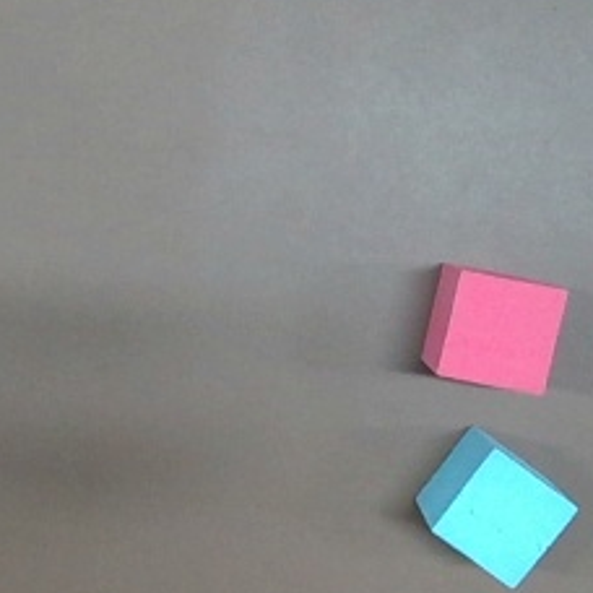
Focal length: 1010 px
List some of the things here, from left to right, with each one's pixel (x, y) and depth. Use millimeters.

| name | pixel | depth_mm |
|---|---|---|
| light blue cube | [482, 500] | 551 |
| pink cube | [485, 329] | 542 |

